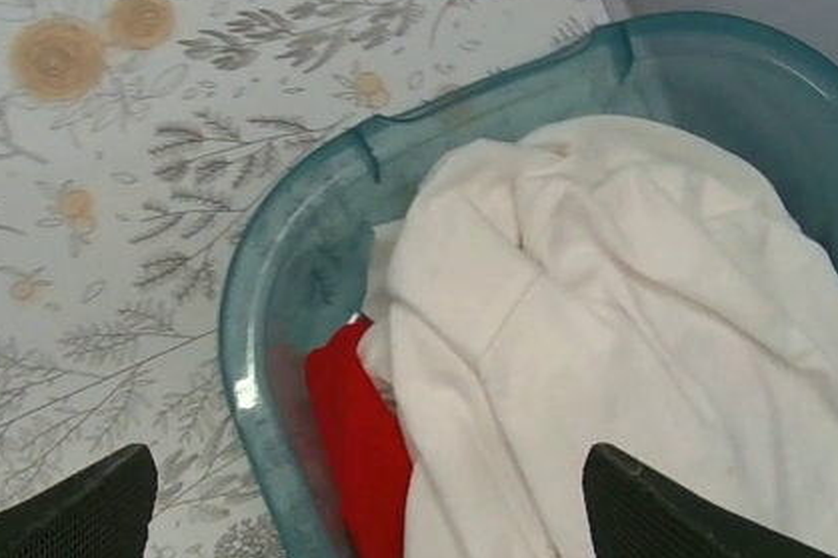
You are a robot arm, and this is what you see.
Along the gripper's pointing direction, how far is the fingertip plane from the white cloth at 599,279?
=> 0.118 metres
Based on this wrist cam shot, is the white cloth at 599,279 left of where the TCP is now?
=> no
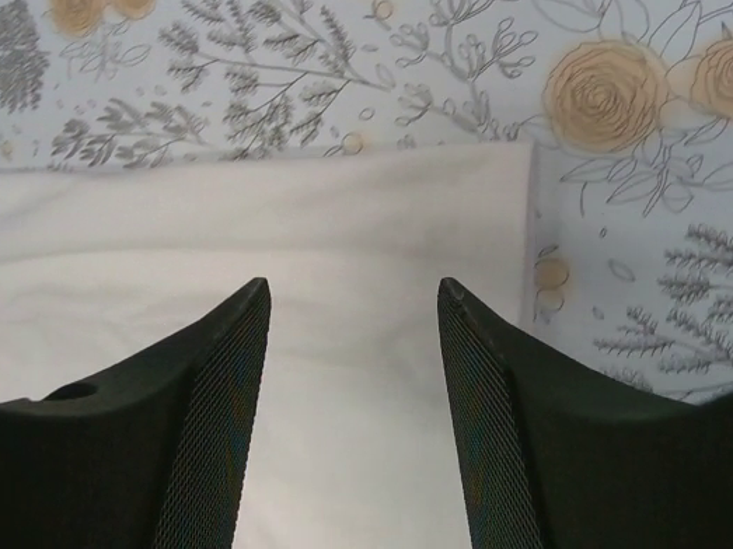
Along the gripper's pointing direction, how far is the fingertip plane from the white cloth at 46,276?
=> 0.093 metres
Based on this wrist cam shot, is the white cloth at 46,276 left of where the TCP is now?
=> yes
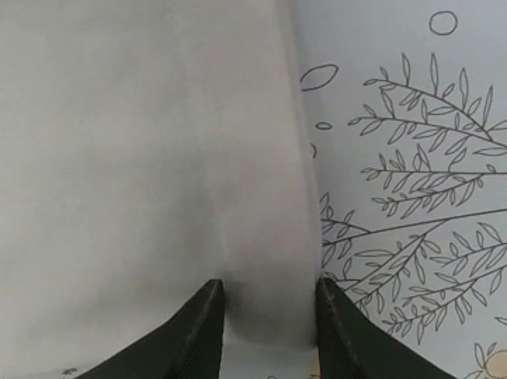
Along the gripper's pointing direction, how far is the fingertip plane from the white cloth at 66,141?
=> 0.024 metres
Based on this wrist cam shot, is the white cloth at 66,141 left of where the TCP is now?
=> yes
